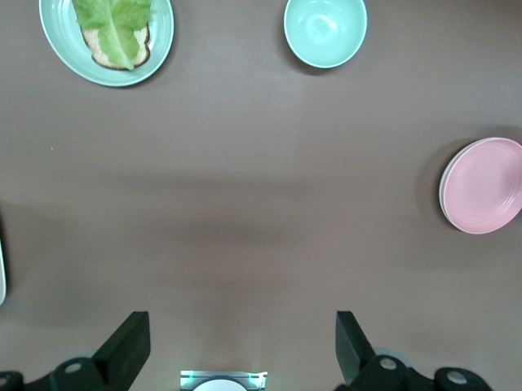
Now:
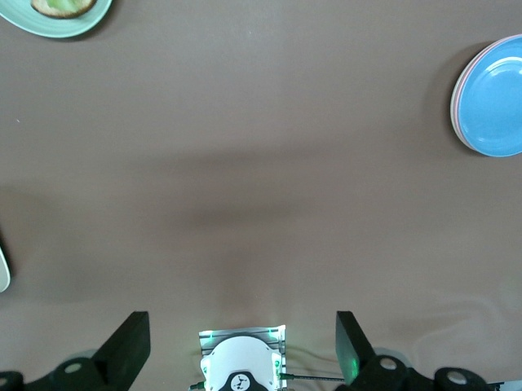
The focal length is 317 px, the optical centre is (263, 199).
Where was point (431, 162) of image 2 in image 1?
[418, 231]
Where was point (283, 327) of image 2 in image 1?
[265, 373]
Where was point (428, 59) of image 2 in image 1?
[422, 144]
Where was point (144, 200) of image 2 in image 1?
[154, 235]
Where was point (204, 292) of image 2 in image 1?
[195, 329]
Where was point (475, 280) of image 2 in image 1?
[448, 344]
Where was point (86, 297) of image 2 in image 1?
[77, 323]
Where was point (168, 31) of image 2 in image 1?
[205, 91]
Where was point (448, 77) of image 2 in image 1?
[437, 161]
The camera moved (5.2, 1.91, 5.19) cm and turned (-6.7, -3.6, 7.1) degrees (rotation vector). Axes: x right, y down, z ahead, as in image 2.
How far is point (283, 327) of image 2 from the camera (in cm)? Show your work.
Match in image 1: (265, 373)
Lens distortion: small
Without the rotation = (265, 373) rotated by (6.7, 3.6, -7.1) degrees = (303, 326)
Shift in x = 303 - 283 = 20 px
Pixels from centre = 303 - 263 = 40 px
Depth = (focal length * move right - pixels from centre * move ahead) / shift = (317 * 5.2 - 40 * 5.19) / 20 = (1648.4 - 207.6) / 20 = 1440.8 / 20 = 72.0 cm
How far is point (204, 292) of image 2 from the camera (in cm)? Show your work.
Match in image 1: (195, 329)
Lens distortion: small
Without the rotation = (195, 329) rotated by (6.7, 3.6, -7.1) degrees = (231, 292)
Shift in x = 231 - 204 = 27 px
Pixels from centre = 231 - 263 = -32 px
Depth = (focal length * move right - pixels from centre * move ahead) / shift = (317 * 5.2 - (-32) * 5.19) / 27 = (1648.4 - (-166.08)) / 27 = 1814.48 / 27 = 67.2 cm
